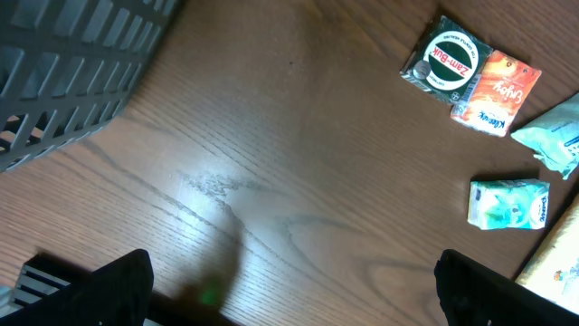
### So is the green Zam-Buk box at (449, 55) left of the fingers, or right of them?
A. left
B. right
B

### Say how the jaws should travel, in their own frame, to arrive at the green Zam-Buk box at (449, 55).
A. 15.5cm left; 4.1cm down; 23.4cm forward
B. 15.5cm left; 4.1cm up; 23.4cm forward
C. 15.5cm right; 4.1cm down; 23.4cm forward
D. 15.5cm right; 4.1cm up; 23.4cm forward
D

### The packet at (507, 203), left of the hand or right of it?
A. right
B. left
A

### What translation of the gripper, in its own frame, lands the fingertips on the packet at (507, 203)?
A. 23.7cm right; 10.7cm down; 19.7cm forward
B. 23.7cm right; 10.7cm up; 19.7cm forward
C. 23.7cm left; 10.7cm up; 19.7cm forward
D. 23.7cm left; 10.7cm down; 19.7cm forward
A

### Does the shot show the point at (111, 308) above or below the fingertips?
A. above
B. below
B

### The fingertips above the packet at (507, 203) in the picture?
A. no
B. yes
A

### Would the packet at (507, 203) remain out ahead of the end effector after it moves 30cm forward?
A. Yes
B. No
B

